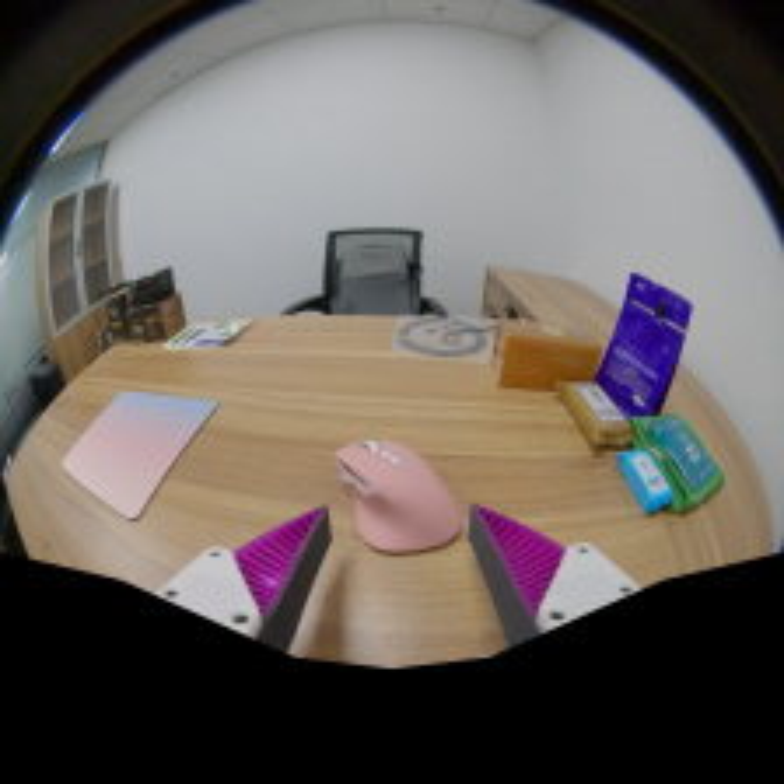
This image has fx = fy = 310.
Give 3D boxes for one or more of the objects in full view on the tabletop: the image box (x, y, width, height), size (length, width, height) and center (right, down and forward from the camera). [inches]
- pink computer mouse: [336, 441, 126, 112], [3.6, 2.8, 1.7], [0.2, 3.2, 9.0] in

